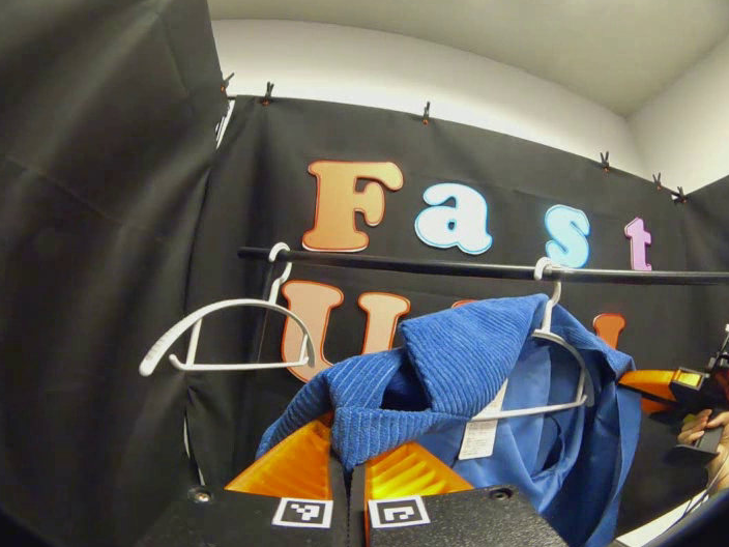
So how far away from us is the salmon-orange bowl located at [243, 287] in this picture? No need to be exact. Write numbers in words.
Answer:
Not visible.
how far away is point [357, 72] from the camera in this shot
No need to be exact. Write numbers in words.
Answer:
Fifty inches.
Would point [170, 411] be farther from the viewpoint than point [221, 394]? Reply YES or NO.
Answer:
NO.
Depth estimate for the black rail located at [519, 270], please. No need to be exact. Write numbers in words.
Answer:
Thirteen inches.
